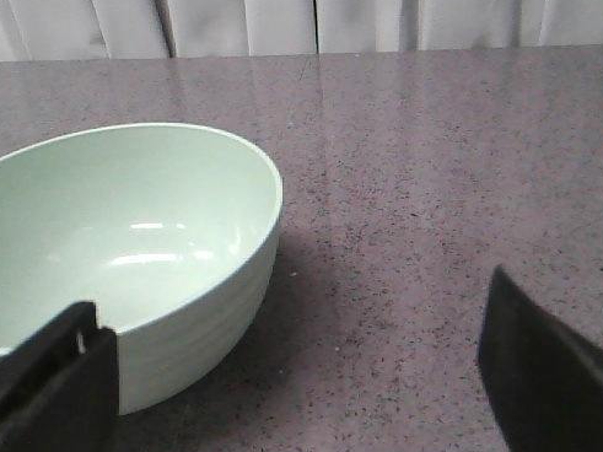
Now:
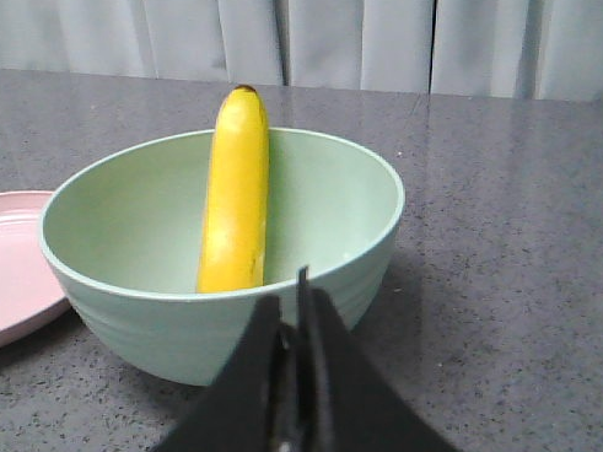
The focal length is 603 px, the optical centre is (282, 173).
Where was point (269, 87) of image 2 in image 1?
[153, 61]
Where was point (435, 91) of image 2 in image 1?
[323, 51]
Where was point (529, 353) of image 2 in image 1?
[421, 323]
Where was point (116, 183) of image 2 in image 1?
out of view
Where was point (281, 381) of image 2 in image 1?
on the gripper
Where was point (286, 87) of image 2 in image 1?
[172, 60]
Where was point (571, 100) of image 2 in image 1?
[452, 48]
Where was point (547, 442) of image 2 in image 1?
[440, 414]
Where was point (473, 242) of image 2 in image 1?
[365, 212]
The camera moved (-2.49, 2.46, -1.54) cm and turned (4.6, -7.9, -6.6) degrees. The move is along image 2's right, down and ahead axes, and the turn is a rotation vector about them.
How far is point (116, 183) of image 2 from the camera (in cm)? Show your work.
Match in image 1: out of view, so can't triangulate
Depth by eye ≈ 39.2 cm
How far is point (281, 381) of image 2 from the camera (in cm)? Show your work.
Match in image 1: it moves with the camera, so can't triangulate
Depth by eye ≈ 9.0 cm
